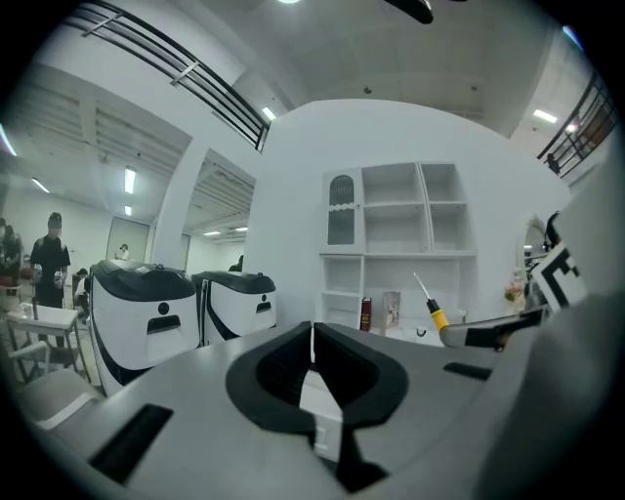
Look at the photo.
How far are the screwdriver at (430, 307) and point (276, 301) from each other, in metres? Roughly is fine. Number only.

1.5

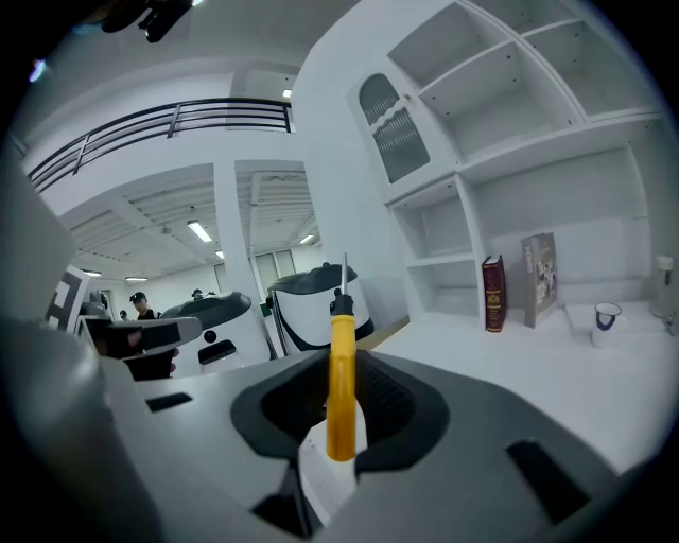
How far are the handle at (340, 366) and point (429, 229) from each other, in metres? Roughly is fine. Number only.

0.8

